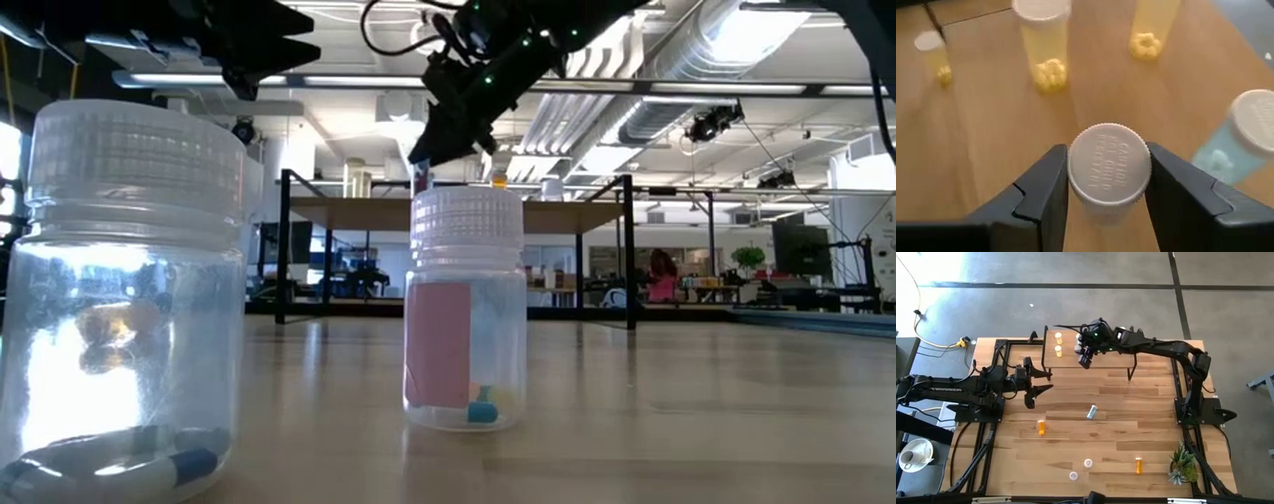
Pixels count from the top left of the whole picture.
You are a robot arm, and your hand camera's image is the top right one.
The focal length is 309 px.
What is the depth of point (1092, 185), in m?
0.086
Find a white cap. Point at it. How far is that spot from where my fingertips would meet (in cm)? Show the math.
Where the fingertips would meet: pixel (1108, 156), depth ≈ 10.9 cm
White cap: pixel (1108, 165), depth ≈ 8.9 cm
Forward = object depth - fingertip depth = 8.9 - 10.9 = -2.0 cm
Right of the fingertips ≈ -0.2 cm
Down from the fingertips ≈ -0.1 cm
Total distance = √(forward² + right² + down²) = √((-2.0)² + (-0.2)² + (-0.1)²) = 2.0 cm
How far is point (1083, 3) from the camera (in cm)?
22.6
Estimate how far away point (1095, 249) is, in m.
0.142
